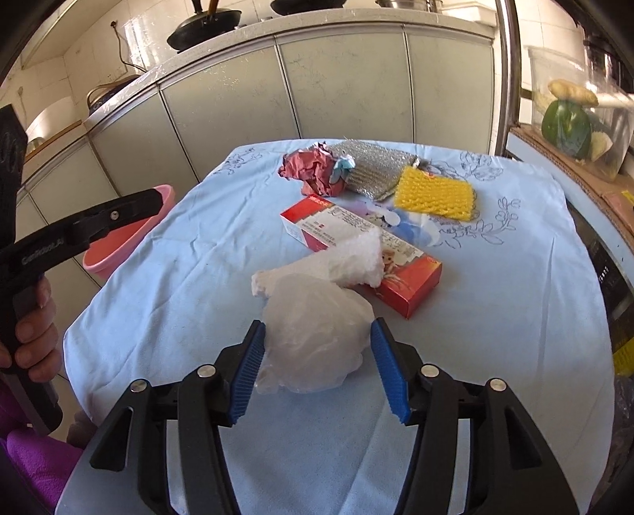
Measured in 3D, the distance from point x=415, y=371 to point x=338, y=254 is 9 centimeters.
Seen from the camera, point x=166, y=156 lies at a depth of 68 centimeters.
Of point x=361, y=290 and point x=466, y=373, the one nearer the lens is point x=466, y=373.
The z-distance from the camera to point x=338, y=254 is 15 centimeters.
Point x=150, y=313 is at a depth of 19 centimeters.
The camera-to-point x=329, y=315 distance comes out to 12 centimeters.
